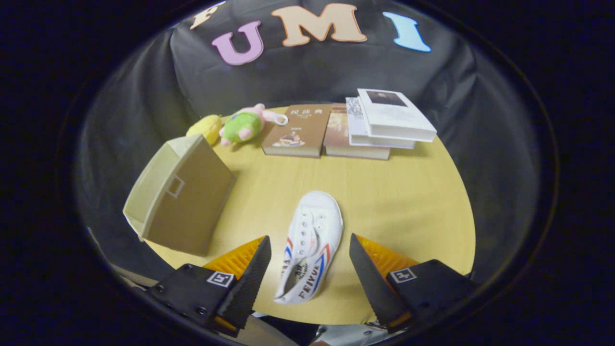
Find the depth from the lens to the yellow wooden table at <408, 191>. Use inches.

11.7 in.

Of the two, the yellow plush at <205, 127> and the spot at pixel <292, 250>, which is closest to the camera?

The spot at pixel <292, 250>.

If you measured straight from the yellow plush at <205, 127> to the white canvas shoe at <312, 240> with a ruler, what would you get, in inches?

23.6 in.

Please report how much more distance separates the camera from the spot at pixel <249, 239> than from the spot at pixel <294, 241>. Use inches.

2.0 in.

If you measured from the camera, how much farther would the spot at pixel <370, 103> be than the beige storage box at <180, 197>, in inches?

5.4 in.

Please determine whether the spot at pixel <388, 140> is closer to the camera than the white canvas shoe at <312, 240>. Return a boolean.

False

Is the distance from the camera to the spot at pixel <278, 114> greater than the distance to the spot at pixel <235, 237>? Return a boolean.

True

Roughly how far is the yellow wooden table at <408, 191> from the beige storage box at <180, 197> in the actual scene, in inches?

18.3 in.

